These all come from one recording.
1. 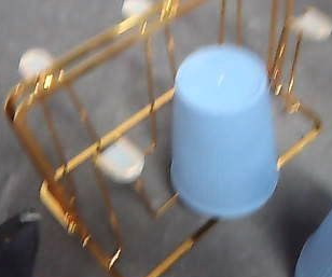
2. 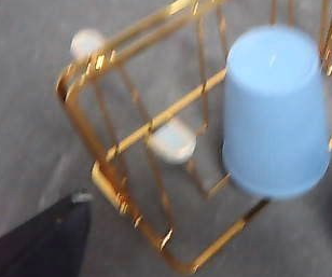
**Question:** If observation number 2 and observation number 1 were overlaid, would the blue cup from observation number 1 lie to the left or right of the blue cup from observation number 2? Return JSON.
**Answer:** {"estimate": "left"}

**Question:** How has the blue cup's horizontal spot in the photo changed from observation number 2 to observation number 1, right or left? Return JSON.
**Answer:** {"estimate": "left"}

